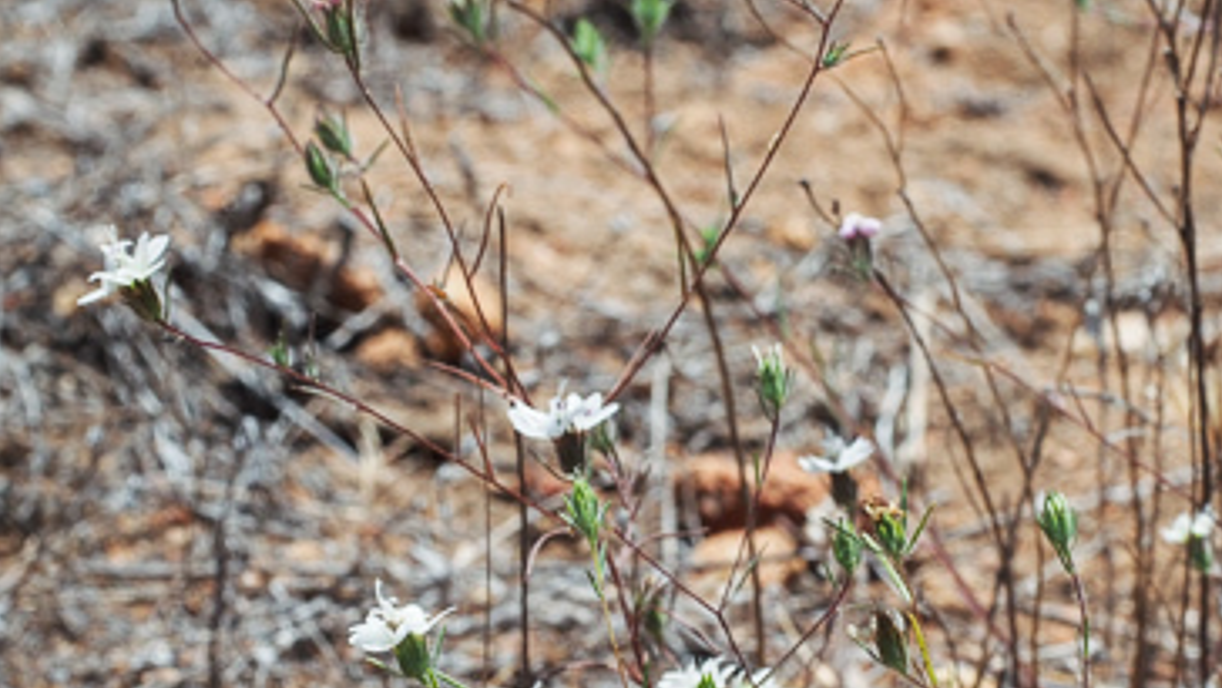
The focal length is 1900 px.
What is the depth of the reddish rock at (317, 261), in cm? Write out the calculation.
Edges: (250, 228), (375, 301)
True size: about 23.5 cm
Apparent size = sqrt((375 - 250)^2 + (301 - 228)^2) = 145 px
Distance from the camera = focal length * true size / apparent size = 1900 * 23.5 / 145 = 307.9 cm
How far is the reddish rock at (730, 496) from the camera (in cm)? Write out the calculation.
Edges: (677, 495), (827, 481)
True size: about 22.0 cm
Apparent size = sqrt((827 - 677)^2 + (495 - 481)^2) = 151 px
Distance from the camera = focal length * true size / apparent size = 1900 * 22.0 / 151 = 276.8 cm
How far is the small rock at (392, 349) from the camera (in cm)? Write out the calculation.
Edges: (352, 354), (423, 354)
True size: about 11.4 cm
Apparent size = 423 - 352 = 71 px
Distance from the camera = focal length * true size / apparent size = 1900 * 11.4 / 71 = 305.1 cm
